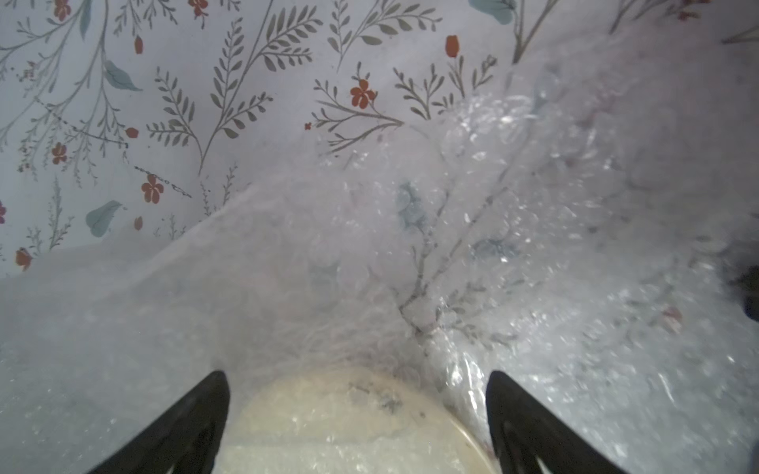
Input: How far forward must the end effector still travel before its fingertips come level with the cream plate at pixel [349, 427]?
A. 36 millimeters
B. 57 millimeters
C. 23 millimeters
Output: C
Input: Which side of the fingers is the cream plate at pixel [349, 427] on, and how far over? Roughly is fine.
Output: 6 millimeters to the left
